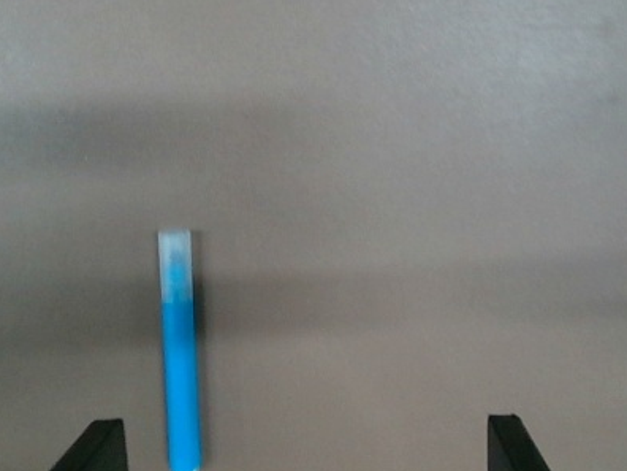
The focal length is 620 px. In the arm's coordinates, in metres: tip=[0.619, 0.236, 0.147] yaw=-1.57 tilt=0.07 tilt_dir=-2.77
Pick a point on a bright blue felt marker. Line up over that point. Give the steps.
Bright blue felt marker: pixel (174, 241)
Where the gripper would land: (317, 269)
Gap right in the picture ≈ -0.070 m
Gap up in the picture ≈ 0.018 m
Picture right, in the arm's axes = (cos(yaw), sin(yaw)) = (cos(-1.57), sin(-1.57)) = (0.001, -1.000)
Picture up, in the arm's axes = (-sin(yaw), cos(yaw)) = (1.000, 0.001)
Move = gap right · picture right + gap up · picture up = -0.070 · (0.001, -1.000) + 0.018 · (1.000, 0.001) = (0.018, 0.070) m
New position = tip + move = (0.619, 0.236) + (0.018, 0.070) = (0.637, 0.306) m
Length of the move = √(0.018² + 0.070²) = 0.072 m
Lined up to begin with (within 0.02 m)? 0.072 ≥ 0.02, so no
